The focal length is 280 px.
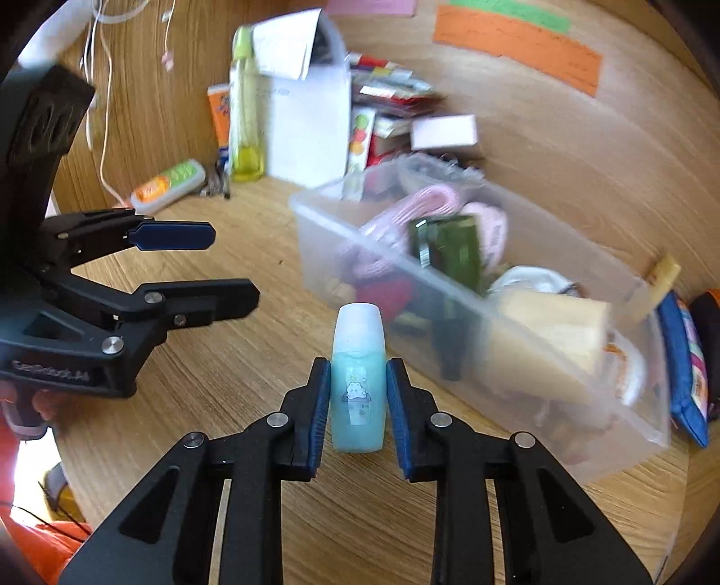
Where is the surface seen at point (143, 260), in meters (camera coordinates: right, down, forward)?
(-0.211, -0.038, 0.215)

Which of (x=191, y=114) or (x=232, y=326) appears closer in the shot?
(x=232, y=326)

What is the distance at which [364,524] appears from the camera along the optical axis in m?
0.102

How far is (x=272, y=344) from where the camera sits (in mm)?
171

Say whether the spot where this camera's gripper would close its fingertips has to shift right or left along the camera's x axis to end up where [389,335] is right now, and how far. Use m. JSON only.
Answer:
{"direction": "right", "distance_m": 0.019}

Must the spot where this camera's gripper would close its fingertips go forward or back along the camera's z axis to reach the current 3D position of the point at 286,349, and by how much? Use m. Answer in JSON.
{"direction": "forward", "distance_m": 0.041}

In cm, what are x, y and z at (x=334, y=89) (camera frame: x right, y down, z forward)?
(-2.2, -21.1, 22.3)

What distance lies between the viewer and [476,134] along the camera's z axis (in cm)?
22.9

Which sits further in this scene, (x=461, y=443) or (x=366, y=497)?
(x=366, y=497)

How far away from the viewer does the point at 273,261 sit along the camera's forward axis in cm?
22.6

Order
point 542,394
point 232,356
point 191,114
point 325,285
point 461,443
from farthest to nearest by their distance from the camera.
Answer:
point 191,114, point 325,285, point 232,356, point 542,394, point 461,443

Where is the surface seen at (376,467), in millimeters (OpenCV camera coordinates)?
(11, 88, 125)

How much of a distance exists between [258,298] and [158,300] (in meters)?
0.048

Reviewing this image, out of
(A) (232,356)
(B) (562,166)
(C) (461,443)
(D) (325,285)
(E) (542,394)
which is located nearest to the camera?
(C) (461,443)

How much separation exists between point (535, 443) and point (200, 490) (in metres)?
0.092

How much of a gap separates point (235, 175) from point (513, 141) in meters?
0.364

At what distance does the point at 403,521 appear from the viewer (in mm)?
104

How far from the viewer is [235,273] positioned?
21.3 centimetres

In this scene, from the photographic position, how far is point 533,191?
27.5 centimetres

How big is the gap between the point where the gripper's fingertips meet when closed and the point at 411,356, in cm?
4.7

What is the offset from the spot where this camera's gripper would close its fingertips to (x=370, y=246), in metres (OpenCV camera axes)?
(0.006, -0.061, 0.000)

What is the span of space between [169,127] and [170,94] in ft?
0.165

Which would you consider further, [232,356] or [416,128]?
[416,128]

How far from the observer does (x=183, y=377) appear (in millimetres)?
145

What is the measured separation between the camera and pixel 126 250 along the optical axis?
0.728 feet

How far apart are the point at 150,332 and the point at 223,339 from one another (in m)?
0.099

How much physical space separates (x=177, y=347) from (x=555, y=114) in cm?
42.8
